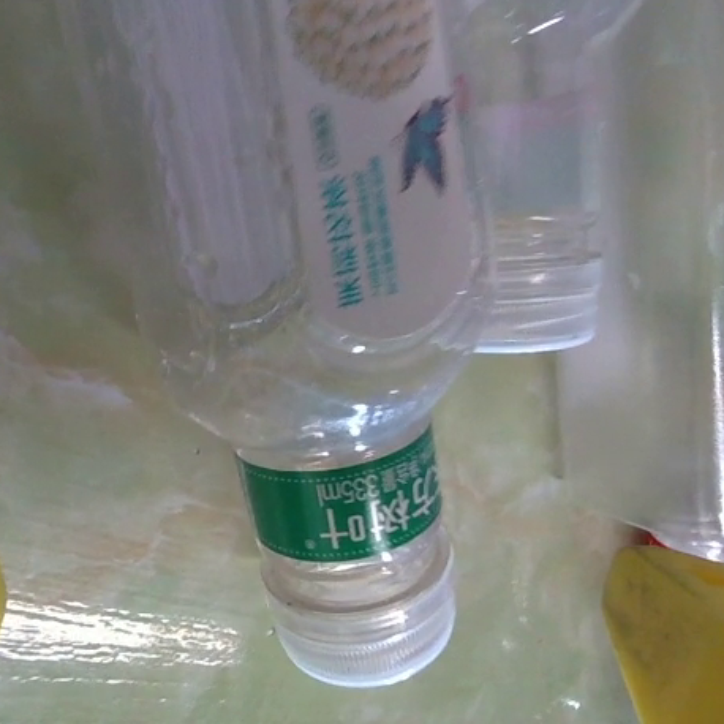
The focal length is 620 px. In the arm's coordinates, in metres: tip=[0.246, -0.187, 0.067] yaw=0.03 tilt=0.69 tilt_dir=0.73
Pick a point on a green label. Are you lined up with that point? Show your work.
Green label: at (356, 511)
Going straight down, the gripper lands at: (235, 495)
Offset right in the image ≈ 0.015 m
Offset up in the image ≈ 0.000 m
Image right, in the arm's axes = (cos(yaw), sin(yaw)) = (cos(0.03), sin(0.03)) = (1.000, 0.030)
Image up, in the arm's axes = (-sin(yaw), cos(yaw)) = (-0.030, 1.000)
Move = offset right * image right + offset up * image up = 0.015 * (1.000, 0.030) + 0.000 * (-0.030, 1.000) = (0.015, 0.000) m
Target = tip + move = (0.246, -0.187) + (0.015, 0.000) = (0.261, -0.187) m
Distance to move = sqrt(0.015^2 + 0.000^2) = 0.015 m
Lined up (within 0.02 m)? 0.015 < 0.02, so yes
